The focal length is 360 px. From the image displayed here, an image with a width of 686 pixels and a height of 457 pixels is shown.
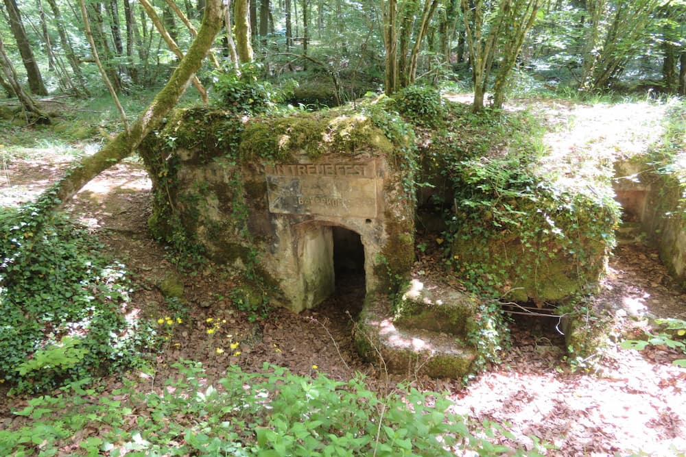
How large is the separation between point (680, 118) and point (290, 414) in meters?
9.90

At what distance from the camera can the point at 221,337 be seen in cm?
598

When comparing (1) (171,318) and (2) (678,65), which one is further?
(2) (678,65)

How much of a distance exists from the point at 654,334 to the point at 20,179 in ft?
39.0

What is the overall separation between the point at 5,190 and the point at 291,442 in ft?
24.7

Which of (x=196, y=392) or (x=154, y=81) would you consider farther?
(x=154, y=81)

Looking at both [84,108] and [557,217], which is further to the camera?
[84,108]

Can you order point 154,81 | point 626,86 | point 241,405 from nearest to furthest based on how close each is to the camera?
point 241,405 < point 626,86 < point 154,81

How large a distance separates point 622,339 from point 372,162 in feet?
15.0

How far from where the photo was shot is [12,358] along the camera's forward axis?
4293mm

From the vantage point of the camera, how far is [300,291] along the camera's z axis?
6875 mm

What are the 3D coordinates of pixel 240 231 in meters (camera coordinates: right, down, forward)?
(-1.92, 0.06, 6.73)

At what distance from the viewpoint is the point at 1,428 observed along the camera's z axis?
11.9ft

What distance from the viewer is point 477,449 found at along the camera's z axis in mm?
2297

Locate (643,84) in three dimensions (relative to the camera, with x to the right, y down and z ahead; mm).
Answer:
(10393, -4989, 12453)

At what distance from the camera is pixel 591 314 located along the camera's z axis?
5.66m

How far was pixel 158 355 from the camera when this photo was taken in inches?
211

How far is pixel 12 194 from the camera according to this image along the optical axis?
6.46 m

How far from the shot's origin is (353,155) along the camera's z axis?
5613 millimetres

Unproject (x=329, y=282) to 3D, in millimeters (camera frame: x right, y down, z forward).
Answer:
(-286, 1160, 7699)

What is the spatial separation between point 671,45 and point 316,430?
15762mm

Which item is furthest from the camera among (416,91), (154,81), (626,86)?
(154,81)

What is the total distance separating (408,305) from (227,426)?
353 cm
